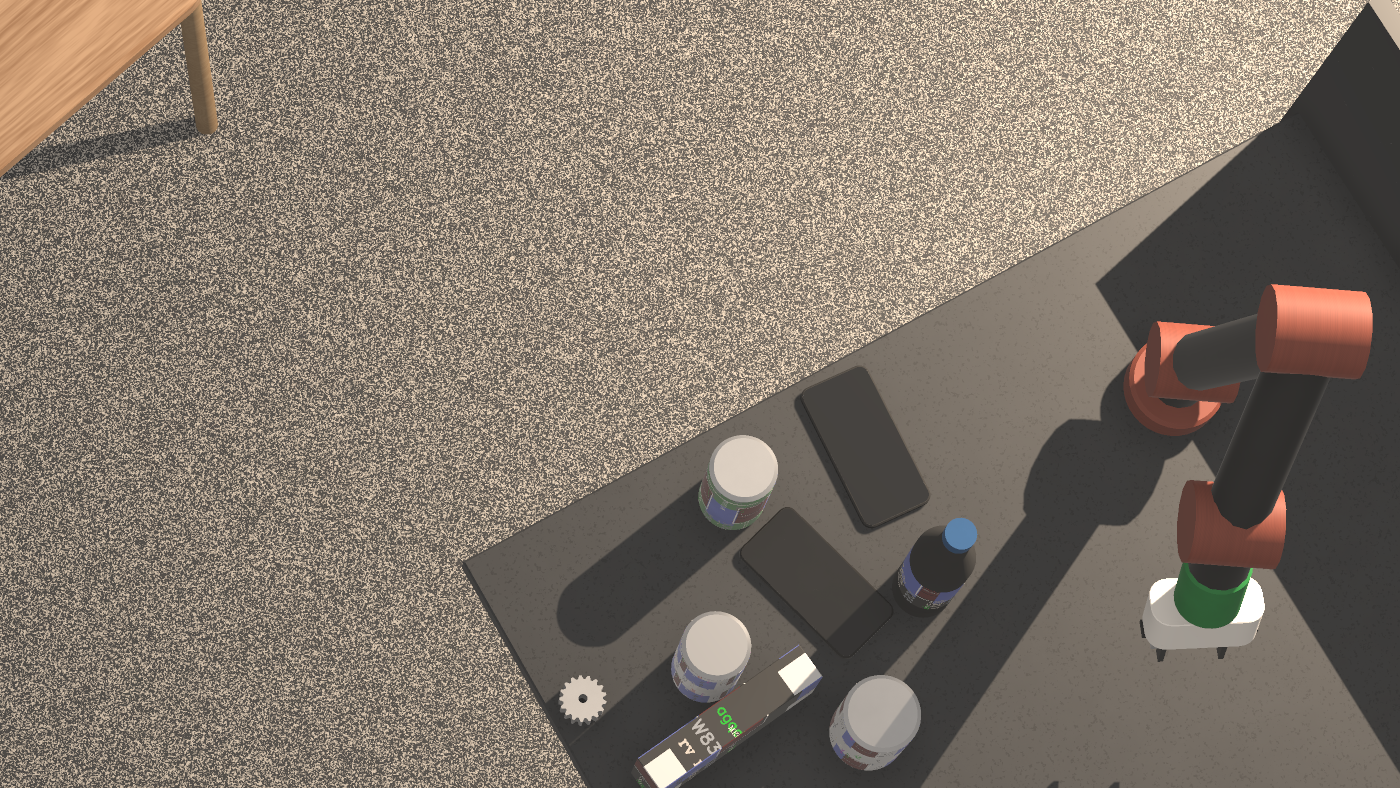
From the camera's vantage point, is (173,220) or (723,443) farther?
(173,220)

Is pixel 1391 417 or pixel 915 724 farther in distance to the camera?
pixel 1391 417

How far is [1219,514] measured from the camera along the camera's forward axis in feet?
9.67

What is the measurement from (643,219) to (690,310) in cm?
13.6

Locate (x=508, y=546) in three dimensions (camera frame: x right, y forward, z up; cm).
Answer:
(-18.7, 327.3, -14.9)

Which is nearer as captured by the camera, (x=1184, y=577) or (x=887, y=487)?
(x=1184, y=577)

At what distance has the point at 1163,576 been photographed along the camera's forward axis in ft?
10.91

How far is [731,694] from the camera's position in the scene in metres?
3.17

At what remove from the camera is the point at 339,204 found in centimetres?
431.1

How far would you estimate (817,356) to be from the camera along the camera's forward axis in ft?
14.15

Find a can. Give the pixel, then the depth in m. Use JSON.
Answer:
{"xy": [738, 482], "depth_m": 3.185}

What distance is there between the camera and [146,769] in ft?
13.43

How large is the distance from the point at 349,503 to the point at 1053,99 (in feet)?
3.52

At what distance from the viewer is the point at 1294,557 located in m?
3.34

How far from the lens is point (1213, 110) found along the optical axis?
445.7 centimetres

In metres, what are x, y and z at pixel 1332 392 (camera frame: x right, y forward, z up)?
(0.639, 3.393, 0.002)

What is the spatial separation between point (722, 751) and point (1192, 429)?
582 millimetres

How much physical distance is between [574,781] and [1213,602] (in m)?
1.29
